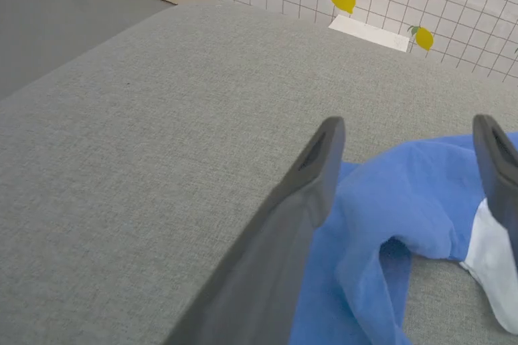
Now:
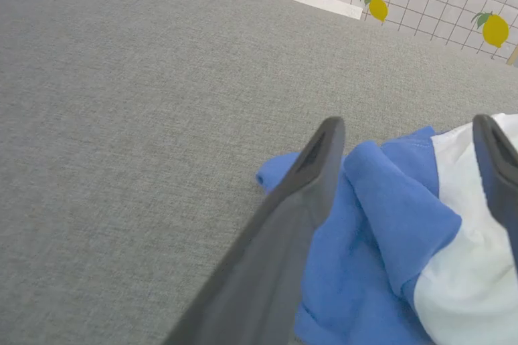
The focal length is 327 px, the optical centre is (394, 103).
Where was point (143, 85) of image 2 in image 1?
[244, 113]
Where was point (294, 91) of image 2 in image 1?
[364, 122]
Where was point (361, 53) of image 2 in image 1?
[419, 87]
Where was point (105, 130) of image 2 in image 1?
[218, 150]
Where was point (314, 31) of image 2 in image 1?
[377, 67]
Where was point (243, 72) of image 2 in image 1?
[321, 104]
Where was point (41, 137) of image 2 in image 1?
[170, 154]
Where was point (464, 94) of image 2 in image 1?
[513, 128]
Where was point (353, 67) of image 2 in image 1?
[413, 101]
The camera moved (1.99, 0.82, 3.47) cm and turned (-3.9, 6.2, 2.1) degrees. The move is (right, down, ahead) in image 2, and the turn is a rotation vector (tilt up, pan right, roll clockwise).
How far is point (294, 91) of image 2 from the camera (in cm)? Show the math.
Match in image 1: (364, 122)
Lens distortion: small
Without the rotation = (364, 122) rotated by (3.9, -6.2, -2.1) degrees = (328, 102)
Parallax in x = 328 - 294 = 34 px
Pixels from centre = 328 - 394 = -66 px
Depth = (focal length · move right - pixels from centre · move ahead) / parallax = (327 · 1.99 - (-66) · 3.47) / 34 = (650.73 - (-229.02)) / 34 = 879.75 / 34 = 25.9 cm
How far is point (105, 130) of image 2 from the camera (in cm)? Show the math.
Match in image 1: (218, 150)
Lens distortion: too large to triangulate
Depth ≈ 19.1 cm
